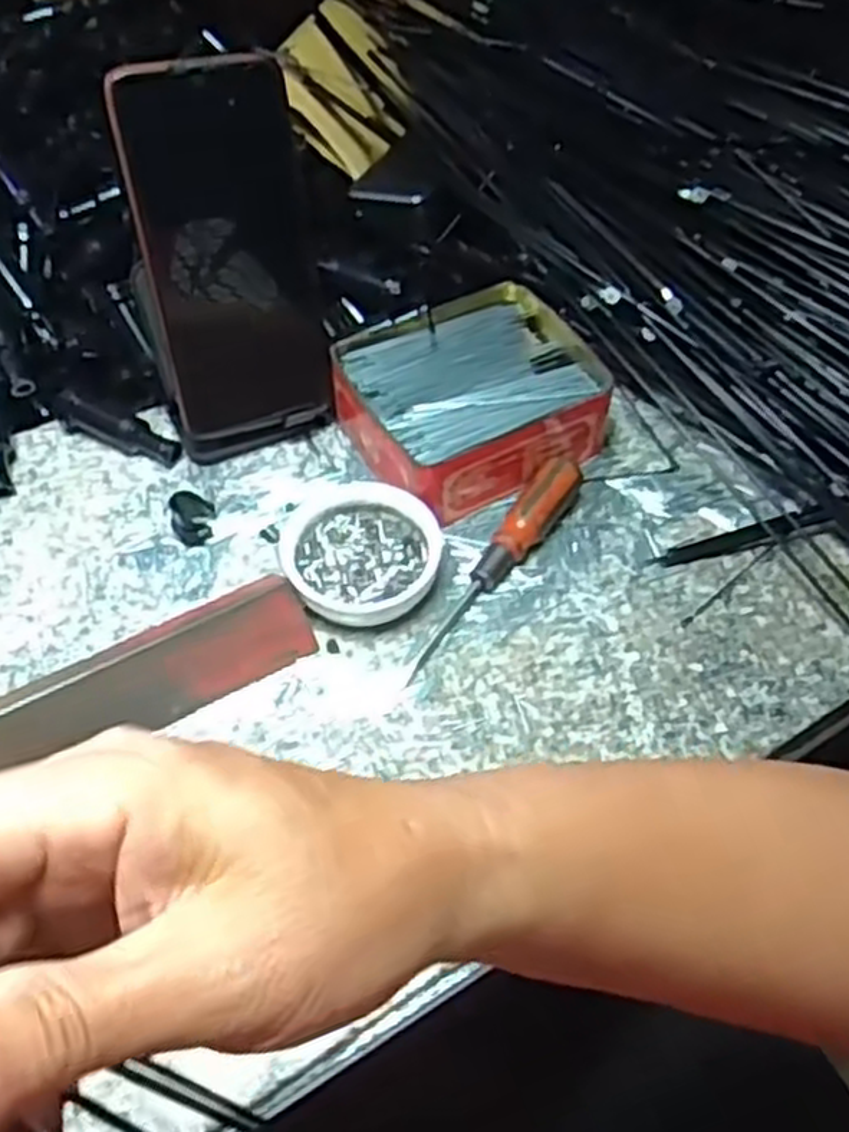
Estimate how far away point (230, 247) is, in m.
0.469
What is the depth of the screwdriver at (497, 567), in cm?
47.4
